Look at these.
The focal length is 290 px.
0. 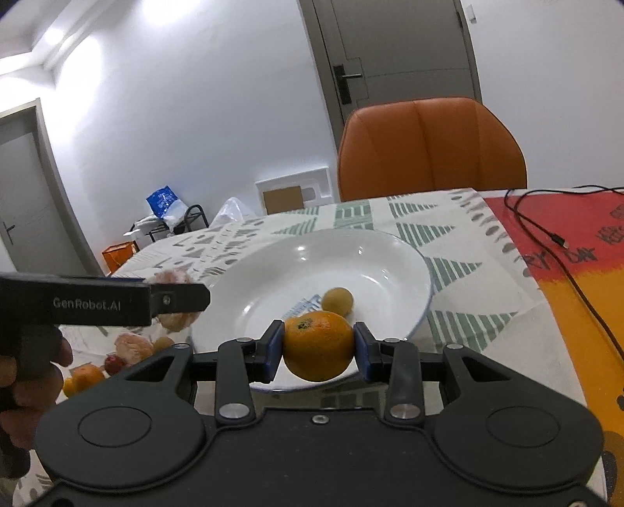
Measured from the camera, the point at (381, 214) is 42 cm away.
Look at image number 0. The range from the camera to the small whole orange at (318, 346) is 11 cm.
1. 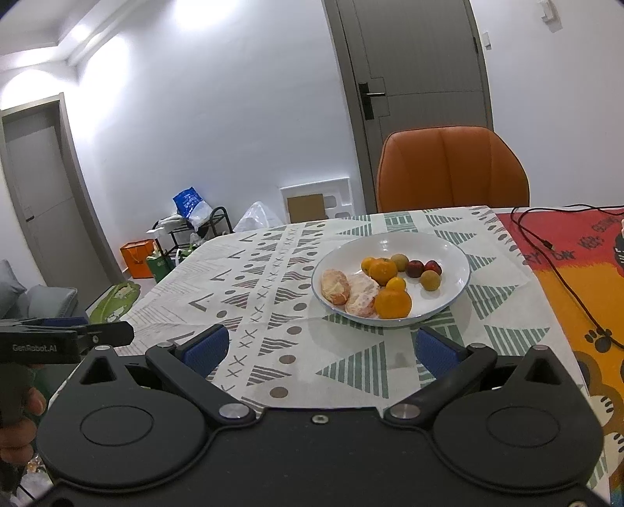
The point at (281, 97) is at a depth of 162 cm.
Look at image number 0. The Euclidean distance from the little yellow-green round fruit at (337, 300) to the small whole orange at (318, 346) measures 13 cm.
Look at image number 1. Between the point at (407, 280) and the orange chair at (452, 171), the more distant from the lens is the orange chair at (452, 171).
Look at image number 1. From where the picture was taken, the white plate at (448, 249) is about 38 cm away.
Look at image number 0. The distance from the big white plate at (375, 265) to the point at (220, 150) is 172 cm.
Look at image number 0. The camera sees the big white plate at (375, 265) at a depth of 28 cm.
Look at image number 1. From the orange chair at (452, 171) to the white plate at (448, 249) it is 53 cm.
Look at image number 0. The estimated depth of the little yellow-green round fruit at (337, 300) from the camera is 24 cm.
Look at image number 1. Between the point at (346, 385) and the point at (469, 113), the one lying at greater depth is the point at (469, 113).
